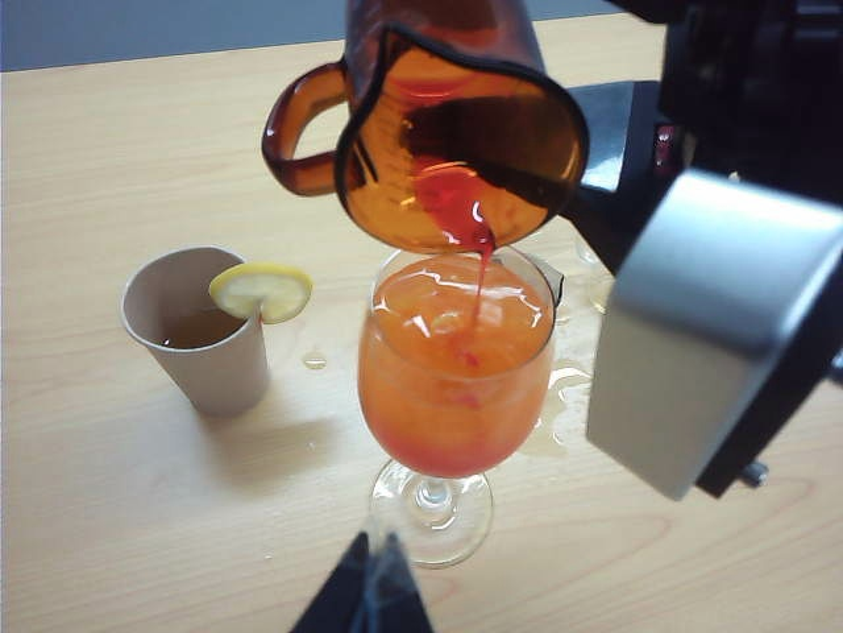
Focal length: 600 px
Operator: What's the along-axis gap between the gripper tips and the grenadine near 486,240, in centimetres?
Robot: approx. 8.9 cm
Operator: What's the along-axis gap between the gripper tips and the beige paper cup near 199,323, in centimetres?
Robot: approx. 27.0 cm
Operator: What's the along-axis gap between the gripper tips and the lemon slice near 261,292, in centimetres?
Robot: approx. 22.7 cm
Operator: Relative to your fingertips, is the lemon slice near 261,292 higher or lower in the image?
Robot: higher
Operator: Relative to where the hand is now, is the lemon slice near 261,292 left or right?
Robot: left
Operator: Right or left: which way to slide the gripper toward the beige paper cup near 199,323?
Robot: left
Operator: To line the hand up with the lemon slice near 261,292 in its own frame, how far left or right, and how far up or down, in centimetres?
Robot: 8.6 cm left and 6.6 cm down
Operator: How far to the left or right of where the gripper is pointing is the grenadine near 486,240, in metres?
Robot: 0.023 m right
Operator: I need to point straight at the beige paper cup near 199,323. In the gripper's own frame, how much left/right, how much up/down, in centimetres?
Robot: 14.4 cm left and 11.1 cm down
